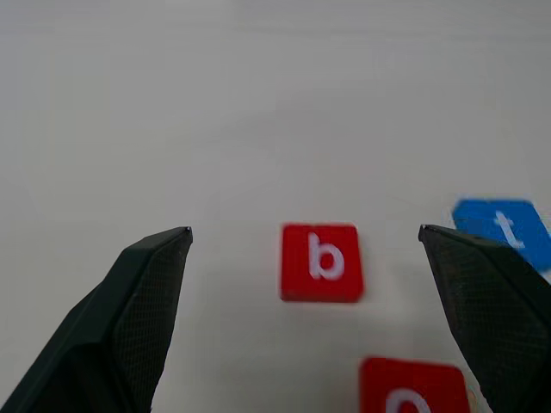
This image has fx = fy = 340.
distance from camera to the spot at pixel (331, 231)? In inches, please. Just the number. 5.7
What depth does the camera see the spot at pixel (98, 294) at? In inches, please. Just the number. 2.6
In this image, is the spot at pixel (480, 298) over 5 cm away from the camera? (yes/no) yes
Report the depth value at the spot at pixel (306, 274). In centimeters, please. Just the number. 13.4
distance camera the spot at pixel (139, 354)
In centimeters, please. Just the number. 6.6
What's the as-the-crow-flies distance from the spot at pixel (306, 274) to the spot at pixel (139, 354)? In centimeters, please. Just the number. 7.9
